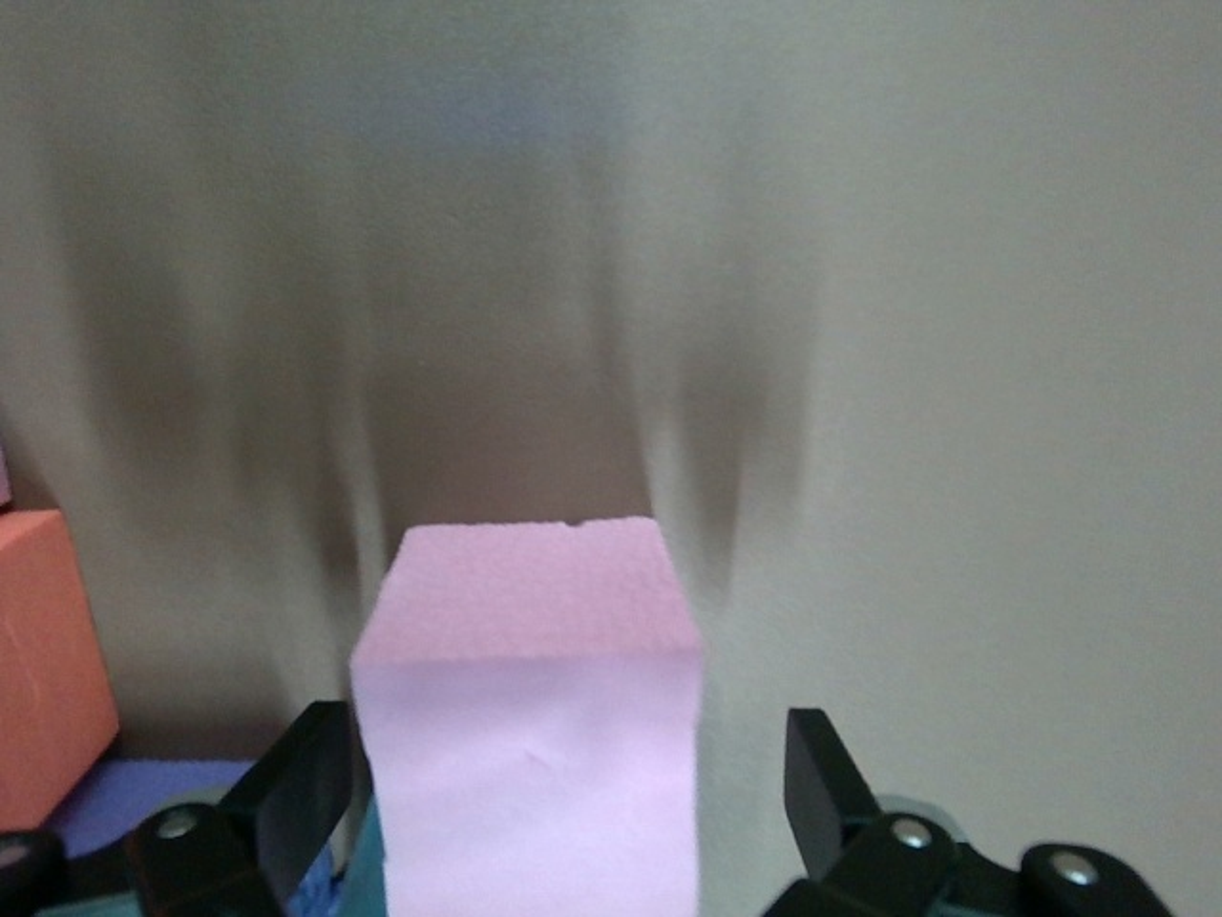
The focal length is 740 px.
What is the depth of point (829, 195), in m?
0.164
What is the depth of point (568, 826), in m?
0.133
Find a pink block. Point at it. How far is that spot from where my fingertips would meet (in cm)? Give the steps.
Where the fingertips would meet: pixel (570, 746), depth ≈ 16.4 cm
Pink block: pixel (527, 654), depth ≈ 12.3 cm
Ahead = object depth − fingertip depth = 12.3 − 16.4 = -4.1 cm
Right of the fingertips ≈ -0.4 cm
Down from the fingertips ≈ -3.1 cm
Total distance = √(ahead² + right² + down²) = √((-4.1)² + (-0.4)² + (-3.1)²) = 5.2 cm
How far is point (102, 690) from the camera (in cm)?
17.7
